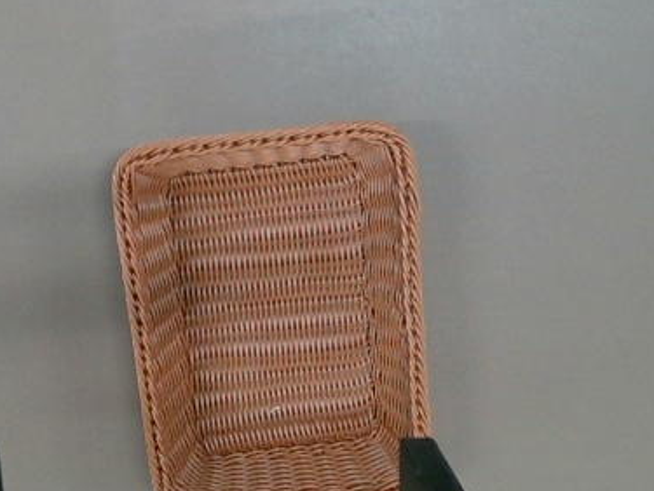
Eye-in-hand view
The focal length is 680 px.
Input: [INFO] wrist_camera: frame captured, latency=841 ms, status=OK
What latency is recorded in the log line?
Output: The recorded latency is 841 ms.
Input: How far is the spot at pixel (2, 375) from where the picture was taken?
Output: approx. 620 mm
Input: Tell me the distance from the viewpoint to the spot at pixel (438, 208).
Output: approx. 613 mm
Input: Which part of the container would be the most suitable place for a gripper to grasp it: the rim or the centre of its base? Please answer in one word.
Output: Rim
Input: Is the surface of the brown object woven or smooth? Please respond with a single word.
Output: Woven
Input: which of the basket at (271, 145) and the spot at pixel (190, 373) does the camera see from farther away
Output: the spot at pixel (190, 373)
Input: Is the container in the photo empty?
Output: Yes, the container is empty.
